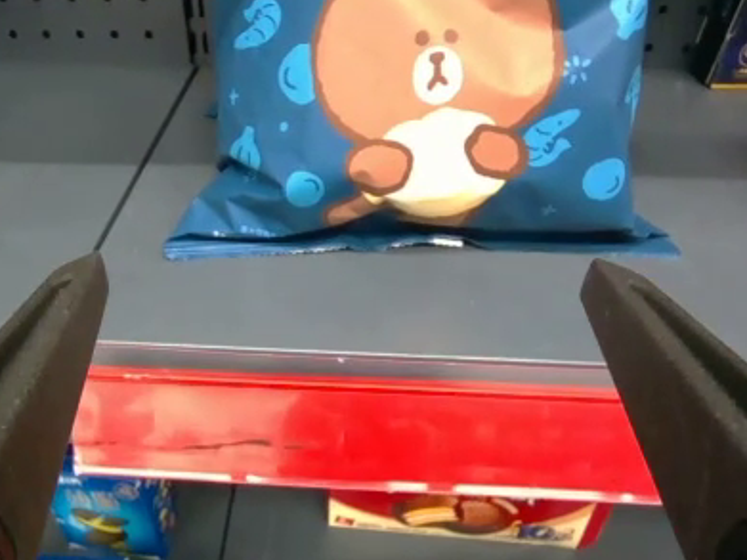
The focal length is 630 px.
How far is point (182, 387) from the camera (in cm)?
21.2
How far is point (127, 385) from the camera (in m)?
0.21
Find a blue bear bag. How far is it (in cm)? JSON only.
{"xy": [428, 73], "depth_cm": 21.1}
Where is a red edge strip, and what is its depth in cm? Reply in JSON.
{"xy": [304, 430], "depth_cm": 21.3}
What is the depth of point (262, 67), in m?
0.23
